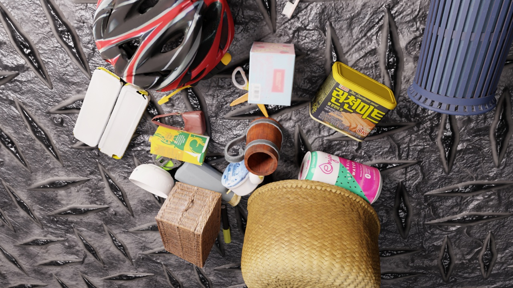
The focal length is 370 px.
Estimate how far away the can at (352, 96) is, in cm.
70.8
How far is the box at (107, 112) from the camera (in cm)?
81.3
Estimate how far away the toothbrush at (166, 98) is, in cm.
73.7
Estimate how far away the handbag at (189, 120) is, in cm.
80.2
